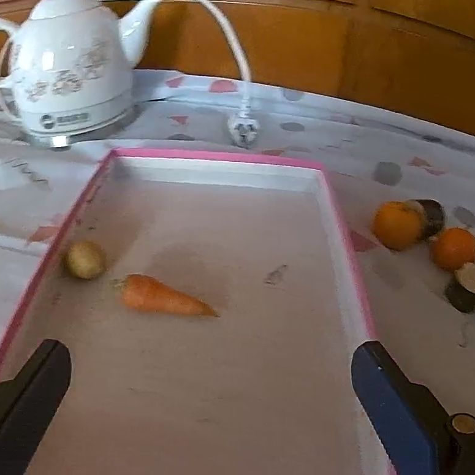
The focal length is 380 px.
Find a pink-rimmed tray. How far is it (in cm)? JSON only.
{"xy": [348, 263], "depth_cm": 22.6}
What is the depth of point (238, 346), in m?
0.206
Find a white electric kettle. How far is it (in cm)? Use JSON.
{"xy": [67, 73], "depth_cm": 34.7}
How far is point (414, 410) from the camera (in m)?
0.071
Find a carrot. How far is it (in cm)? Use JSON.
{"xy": [166, 296], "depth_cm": 21.2}
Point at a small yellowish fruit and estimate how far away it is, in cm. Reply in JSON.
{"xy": [85, 260], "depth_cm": 22.6}
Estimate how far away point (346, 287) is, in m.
0.224
